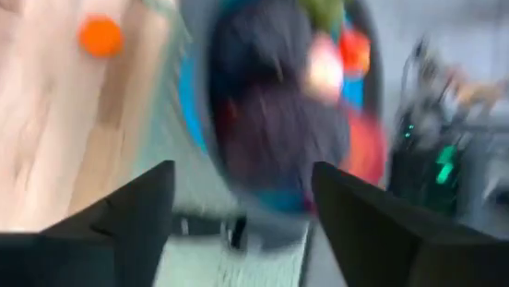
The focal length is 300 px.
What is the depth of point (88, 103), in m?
0.328
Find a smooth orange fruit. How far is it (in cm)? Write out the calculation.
Position in the image: (100, 33)
Edges: (78, 35), (121, 35)
Apparent span = 121 - 78 = 43 px
True span: about 4.4 cm
Depth = focal length * true span / apparent span = 300 * 4.4 / 43 = 30.7 cm
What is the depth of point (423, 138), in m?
2.932
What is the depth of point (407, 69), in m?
2.733
